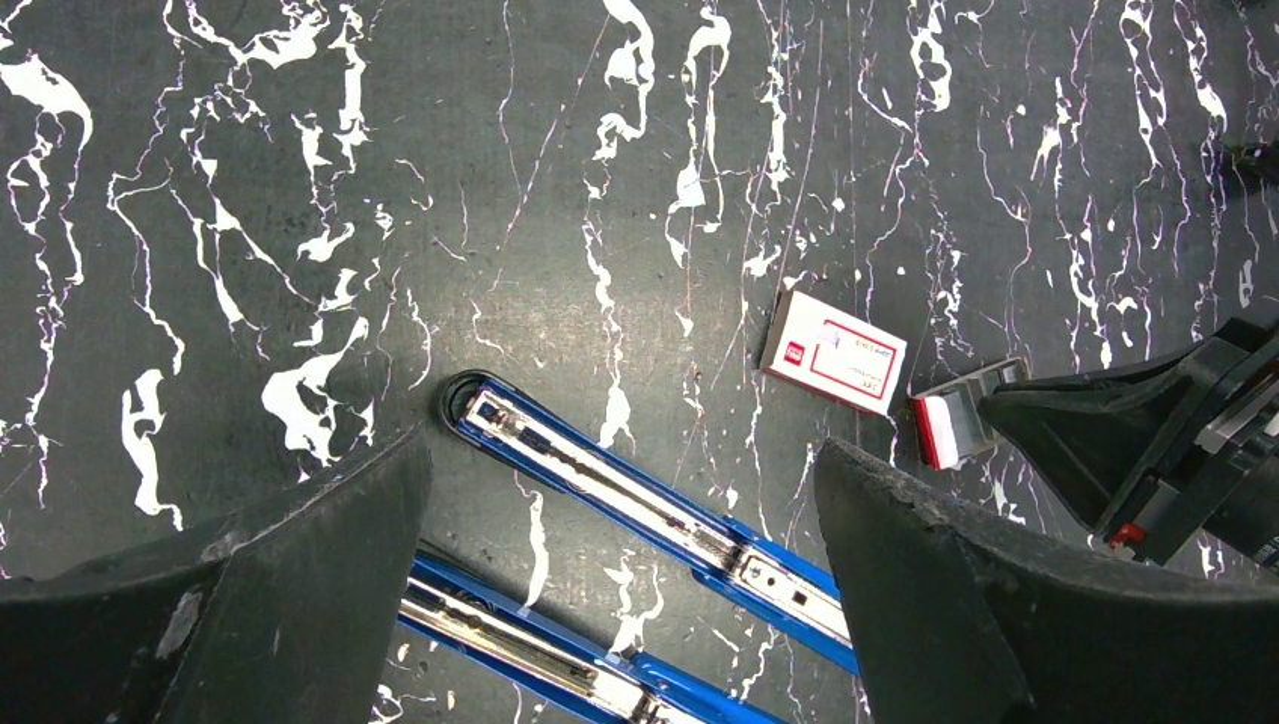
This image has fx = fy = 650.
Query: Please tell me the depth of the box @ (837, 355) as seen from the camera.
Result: 30.9 cm.
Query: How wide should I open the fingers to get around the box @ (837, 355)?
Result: 3.9 cm.
